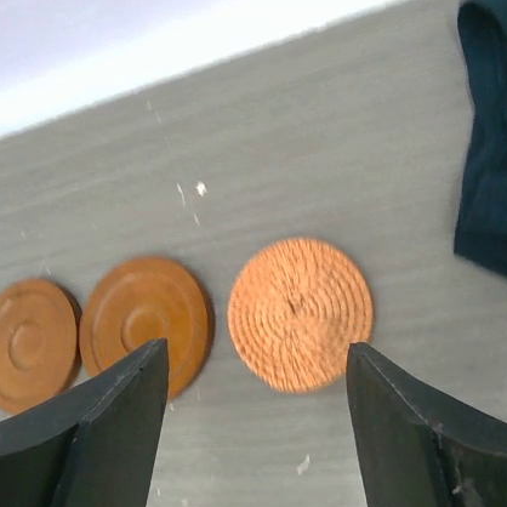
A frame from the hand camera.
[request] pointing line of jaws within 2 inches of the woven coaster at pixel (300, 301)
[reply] No
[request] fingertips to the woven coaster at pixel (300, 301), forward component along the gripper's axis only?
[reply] Roughly 4.4 inches.
